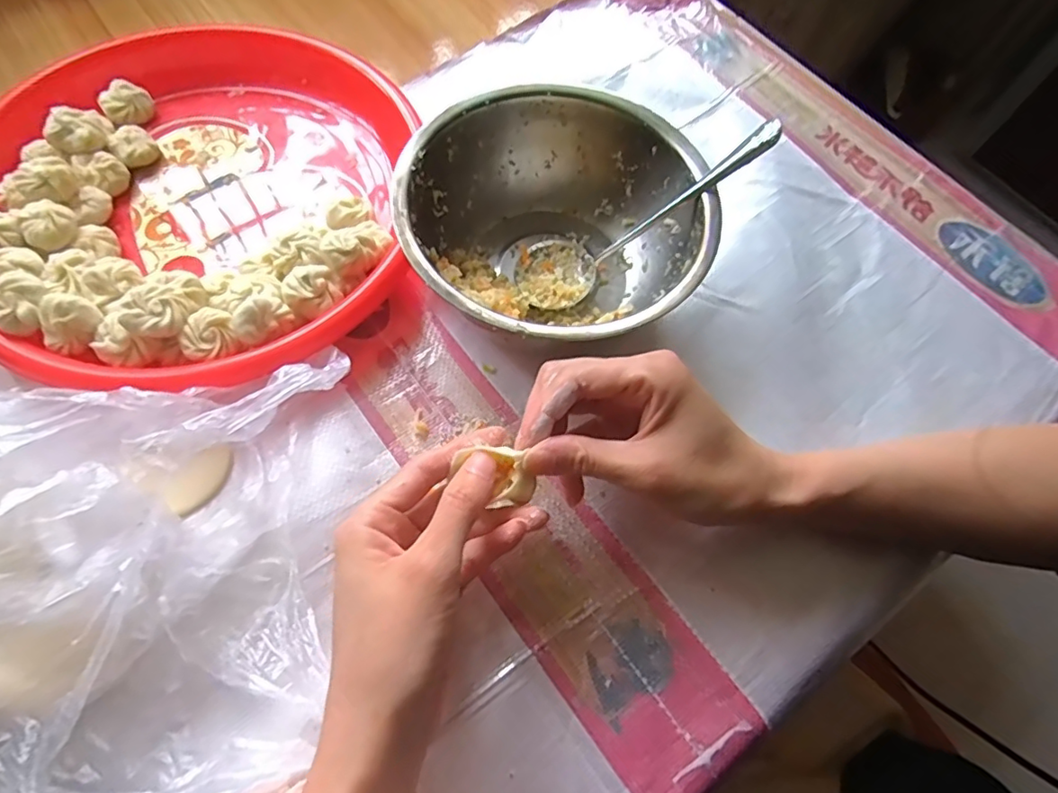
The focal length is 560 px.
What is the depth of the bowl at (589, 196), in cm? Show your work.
Opposite edges: (391, 210), (722, 210)
True size across the line of sight ≈ 20.9 cm
Size in the image = 722 - 391 = 331 px
Distance from the camera = focal length * true size / size in the image = 560 * 20.9 / 331 = 35.4 cm
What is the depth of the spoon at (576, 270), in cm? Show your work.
Opposite edges: (499, 272), (781, 133)
True size across the line of sight ≈ 20.0 cm
Size in the image = sqrt((781 - 499)^2 + (272 - 133)^2) = 314 px
Distance from the camera = focal length * true size / size in the image = 560 * 20.0 / 314 = 35.7 cm
